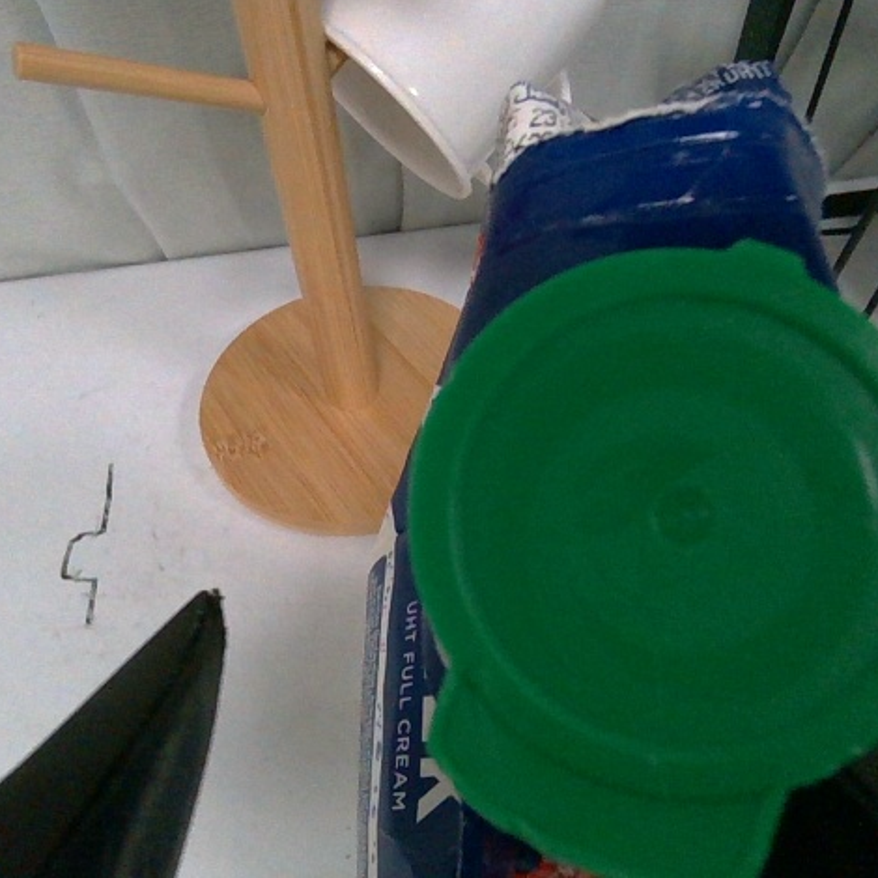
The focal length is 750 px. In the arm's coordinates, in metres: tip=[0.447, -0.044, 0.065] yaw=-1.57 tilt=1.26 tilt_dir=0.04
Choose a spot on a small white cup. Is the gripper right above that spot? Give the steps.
Small white cup: pixel (438, 51)
Going straight down, the gripper lands at: (433, 673)
Gap right in the picture: about 0.010 m
Gap up in the picture: about 0.148 m
Picture right, in the arm's axes = (cos(yaw), sin(yaw)) = (cos(-1.57), sin(-1.57)) = (0.001, -1.000)
Picture up, in the arm's axes = (-sin(yaw), cos(yaw)) = (1.000, 0.001)
Move = gap right * picture right + gap up * picture up = 0.010 * (0.001, -1.000) + 0.148 * (1.000, 0.001) = (0.148, -0.010) m
Goal = tip + move = (0.447, -0.044) + (0.148, -0.010) = (0.595, -0.054) m
Length of the move = sqrt(0.148^2 + (-0.010)^2) = 0.148 m
Lined up (within 0.02 m)? 0.148 >= 0.02, so no
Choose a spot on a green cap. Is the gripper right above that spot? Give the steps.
Green cap: pixel (688, 518)
Going straight down, the gripper lands at: (433, 673)
Gap right in the picture: about 0.019 m
Gap up in the picture: about -0.019 m, after correcting for the viewing angle (in raw pixels, the point is above the landing spot)
Picture right, in the arm's axes = (cos(yaw), sin(yaw)) = (cos(-1.57), sin(-1.57)) = (0.001, -1.000)
Picture up, in the arm's axes = (-sin(yaw), cos(yaw)) = (1.000, 0.001)
Move = gap right * picture right + gap up * picture up = 0.019 * (0.001, -1.000) + (-0.019) * (1.000, 0.001) = (-0.019, -0.019) m
Goal = tip + move = (0.447, -0.044) + (-0.019, -0.019) = (0.428, -0.063) m
Length of the move = sqrt((-0.019)^2 + (-0.019)^2) = 0.027 m
Lined up (within 0.02 m)? 0.027 >= 0.02, so no
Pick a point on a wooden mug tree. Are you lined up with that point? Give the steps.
Wooden mug tree: pixel (314, 400)
Going straight down, the gripper lands at: (433, 673)
Gap right in the picture: about -0.041 m
Gap up in the picture: about 0.162 m
Picture right, in the arm's axes = (cos(yaw), sin(yaw)) = (cos(-1.57), sin(-1.57)) = (0.001, -1.000)
Picture up, in the arm's axes = (-sin(yaw), cos(yaw)) = (1.000, 0.001)
Move = gap right * picture right + gap up * picture up = -0.041 * (0.001, -1.000) + 0.162 * (1.000, 0.001) = (0.162, 0.041) m
Goal = tip + move = (0.447, -0.044) + (0.162, 0.041) = (0.609, -0.003) m
Length of the move = sqrt(0.162^2 + 0.041^2) = 0.167 m
Lined up (within 0.02 m)? 0.167 >= 0.02, so no
